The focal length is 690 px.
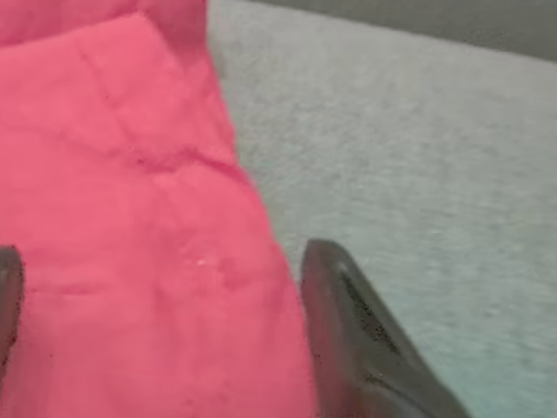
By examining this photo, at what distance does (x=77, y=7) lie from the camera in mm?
154

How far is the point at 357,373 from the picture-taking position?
84mm

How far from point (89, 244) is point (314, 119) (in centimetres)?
6.9

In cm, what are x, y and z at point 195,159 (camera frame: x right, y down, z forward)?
(-1.5, -0.9, 12.6)

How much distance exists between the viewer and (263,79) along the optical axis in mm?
173

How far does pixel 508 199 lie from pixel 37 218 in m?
0.100

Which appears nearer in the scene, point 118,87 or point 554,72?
point 118,87

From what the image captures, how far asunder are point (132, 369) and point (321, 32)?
0.125 meters

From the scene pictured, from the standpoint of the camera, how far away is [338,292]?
96mm

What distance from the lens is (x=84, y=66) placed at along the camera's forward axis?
0.141 m

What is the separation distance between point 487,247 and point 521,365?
0.086 ft

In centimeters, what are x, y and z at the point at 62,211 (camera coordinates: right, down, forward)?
(-3.9, 0.0, 12.0)

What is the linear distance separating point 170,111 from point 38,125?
0.027 meters

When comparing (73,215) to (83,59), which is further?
(83,59)

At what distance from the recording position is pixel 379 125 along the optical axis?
6.63 inches

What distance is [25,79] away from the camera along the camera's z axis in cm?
13.8

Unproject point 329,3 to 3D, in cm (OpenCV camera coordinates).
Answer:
(2.2, -9.3, 31.9)

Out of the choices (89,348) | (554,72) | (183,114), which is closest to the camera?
(89,348)

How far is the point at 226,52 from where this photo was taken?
0.179 m

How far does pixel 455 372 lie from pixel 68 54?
3.90 inches

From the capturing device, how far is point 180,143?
0.417ft

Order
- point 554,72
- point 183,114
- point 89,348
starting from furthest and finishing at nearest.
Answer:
1. point 554,72
2. point 183,114
3. point 89,348

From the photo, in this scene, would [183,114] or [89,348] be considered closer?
[89,348]
